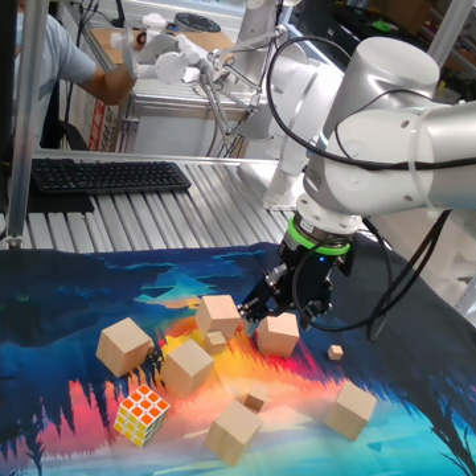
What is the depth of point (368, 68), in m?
0.651
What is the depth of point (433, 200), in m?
0.513
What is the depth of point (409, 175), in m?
0.511
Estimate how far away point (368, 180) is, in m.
0.542
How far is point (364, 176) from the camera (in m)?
0.544
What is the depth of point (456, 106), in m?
0.498
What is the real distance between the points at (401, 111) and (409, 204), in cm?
8.3
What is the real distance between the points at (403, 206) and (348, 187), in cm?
5.4
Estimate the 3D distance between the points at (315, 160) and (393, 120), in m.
0.221
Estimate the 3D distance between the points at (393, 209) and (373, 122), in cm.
8.1
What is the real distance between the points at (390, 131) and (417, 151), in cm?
3.2
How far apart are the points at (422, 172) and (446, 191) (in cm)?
2.5
